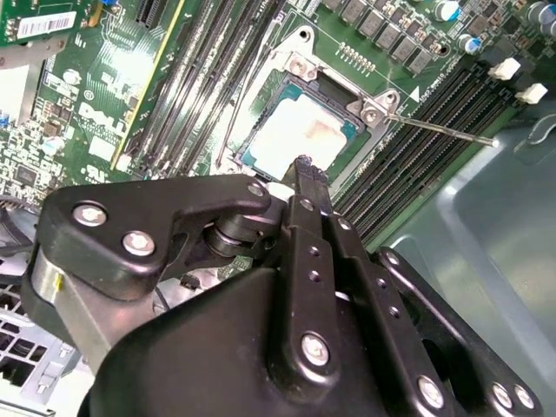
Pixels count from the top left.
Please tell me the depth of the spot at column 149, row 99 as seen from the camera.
approx. 6.6 inches
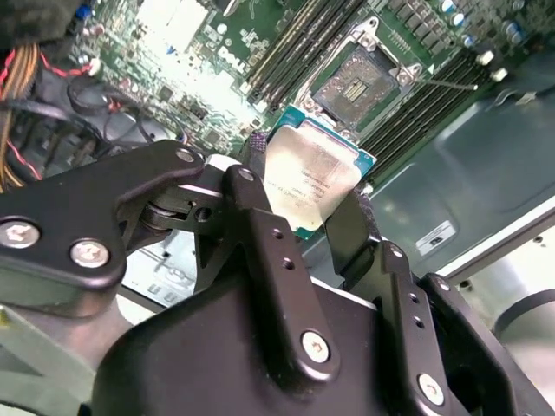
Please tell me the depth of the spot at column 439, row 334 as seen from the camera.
approx. 4.0 inches
